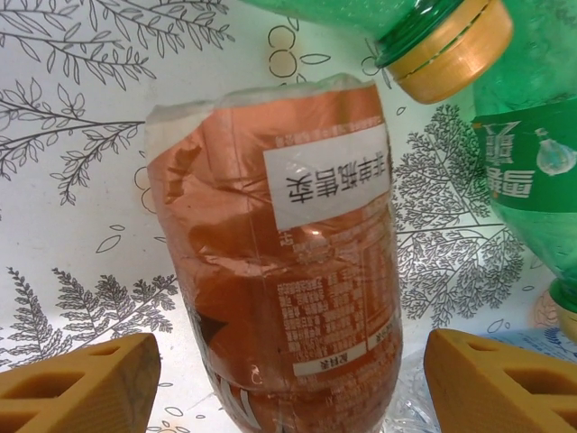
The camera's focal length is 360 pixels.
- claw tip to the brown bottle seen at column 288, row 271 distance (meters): 0.038
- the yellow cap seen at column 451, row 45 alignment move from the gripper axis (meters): right by 0.038, up by 0.073
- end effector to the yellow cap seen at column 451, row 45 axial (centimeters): 2.5
